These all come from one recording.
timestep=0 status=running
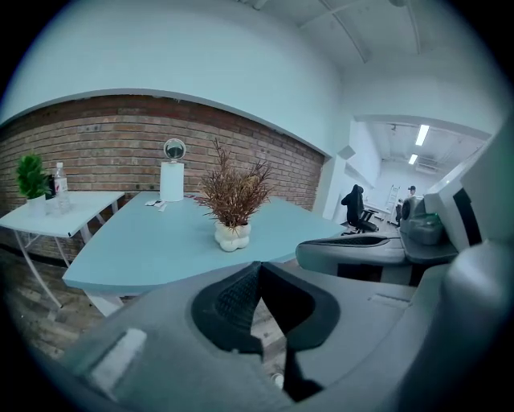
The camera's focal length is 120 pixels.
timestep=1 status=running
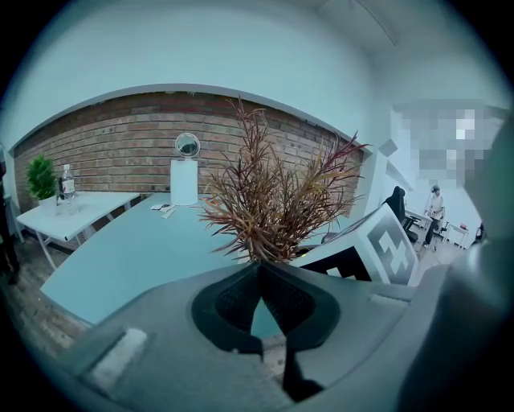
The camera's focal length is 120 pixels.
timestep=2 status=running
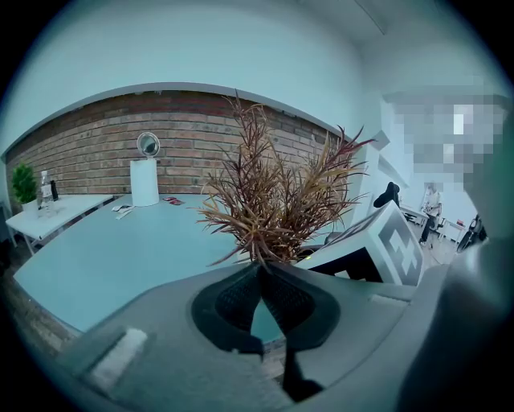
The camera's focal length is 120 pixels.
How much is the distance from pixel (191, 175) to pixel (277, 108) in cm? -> 73.8 centimeters
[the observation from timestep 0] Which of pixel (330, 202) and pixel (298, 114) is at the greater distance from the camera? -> pixel (330, 202)
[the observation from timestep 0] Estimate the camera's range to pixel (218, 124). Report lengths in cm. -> 79.3 centimeters
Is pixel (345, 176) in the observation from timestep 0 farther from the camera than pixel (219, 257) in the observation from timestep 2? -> yes
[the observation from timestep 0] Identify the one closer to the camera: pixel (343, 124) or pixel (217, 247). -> pixel (217, 247)
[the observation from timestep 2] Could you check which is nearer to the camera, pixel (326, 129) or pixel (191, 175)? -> pixel (191, 175)
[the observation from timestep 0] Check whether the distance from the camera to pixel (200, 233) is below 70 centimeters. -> yes
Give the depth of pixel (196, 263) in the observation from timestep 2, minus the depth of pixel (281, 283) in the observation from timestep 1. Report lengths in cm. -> 15.0 centimeters
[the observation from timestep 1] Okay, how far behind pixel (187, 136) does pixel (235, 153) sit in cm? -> 24.5 centimeters
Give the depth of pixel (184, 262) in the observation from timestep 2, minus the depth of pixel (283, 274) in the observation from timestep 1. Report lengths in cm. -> 14.1 centimeters
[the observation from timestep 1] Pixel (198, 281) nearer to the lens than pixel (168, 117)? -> yes
